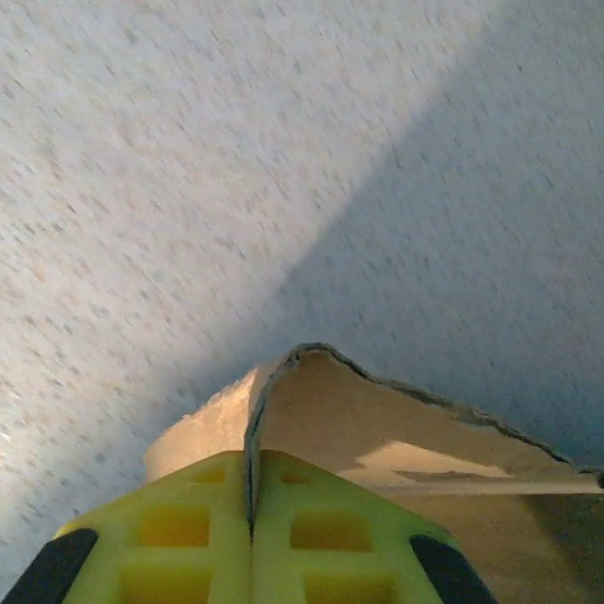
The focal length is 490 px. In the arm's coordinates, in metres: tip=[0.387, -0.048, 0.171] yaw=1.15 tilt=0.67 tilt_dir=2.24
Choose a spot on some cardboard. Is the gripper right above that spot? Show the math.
Cardboard: pixel (539, 522)
Spot straight below the gripper: (145, 403)
Error right in the image ~ 0.230 m
Error up in the image ~ -0.076 m
Image right, in the arm's axes = (cos(yaw), sin(yaw)) = (cos(1.15), sin(1.15)) = (0.408, 0.913)
Image up, in the arm's axes = (-sin(yaw), cos(yaw)) = (-0.913, 0.408)
Move = error right * image right + error up * image up = 0.230 * (0.408, 0.913) + (-0.076) * (-0.913, 0.408) = (0.163, 0.179) m
Goal = tip + move = (0.387, -0.048) + (0.163, 0.179) = (0.550, 0.131) m
Length of the move = sqrt(0.163**2 + 0.179**2) = 0.242 m
Lined up (within 0.02 m)? 0.242 >= 0.02, so no
